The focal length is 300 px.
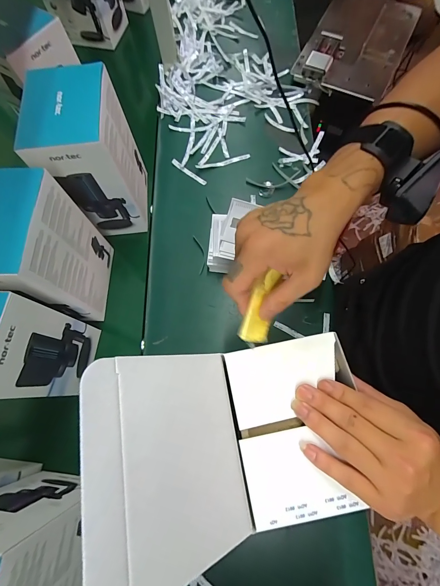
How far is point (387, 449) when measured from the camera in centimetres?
22.9

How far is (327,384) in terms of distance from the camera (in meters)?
0.273

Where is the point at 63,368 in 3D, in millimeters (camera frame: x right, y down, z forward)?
(-225, 109, 425)

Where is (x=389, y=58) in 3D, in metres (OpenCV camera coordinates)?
(0.392, -0.544, 0.685)

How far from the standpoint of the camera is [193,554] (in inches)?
7.81

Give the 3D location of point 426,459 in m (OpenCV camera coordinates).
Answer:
(0.148, 0.120, 0.212)

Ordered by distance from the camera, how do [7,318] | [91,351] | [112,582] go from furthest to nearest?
1. [91,351]
2. [7,318]
3. [112,582]

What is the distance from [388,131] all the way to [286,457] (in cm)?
29.5

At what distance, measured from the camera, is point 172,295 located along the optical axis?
0.545 meters

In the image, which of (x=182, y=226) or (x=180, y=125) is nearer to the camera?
(x=182, y=226)

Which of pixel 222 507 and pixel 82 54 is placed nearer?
pixel 222 507

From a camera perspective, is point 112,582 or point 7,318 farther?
point 7,318

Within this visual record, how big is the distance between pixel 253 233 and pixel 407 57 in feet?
4.224

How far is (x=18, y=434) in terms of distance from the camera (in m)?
0.606

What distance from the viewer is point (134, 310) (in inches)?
32.51

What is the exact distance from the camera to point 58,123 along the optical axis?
0.394m

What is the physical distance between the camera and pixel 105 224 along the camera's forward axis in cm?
55.9

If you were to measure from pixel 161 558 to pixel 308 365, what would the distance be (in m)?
0.185

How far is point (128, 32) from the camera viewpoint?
0.837 meters

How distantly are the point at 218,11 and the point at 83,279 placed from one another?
81.1 cm

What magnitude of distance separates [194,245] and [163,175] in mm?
178

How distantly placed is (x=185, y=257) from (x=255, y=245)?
34.4 cm

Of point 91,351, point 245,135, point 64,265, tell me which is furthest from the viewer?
point 245,135
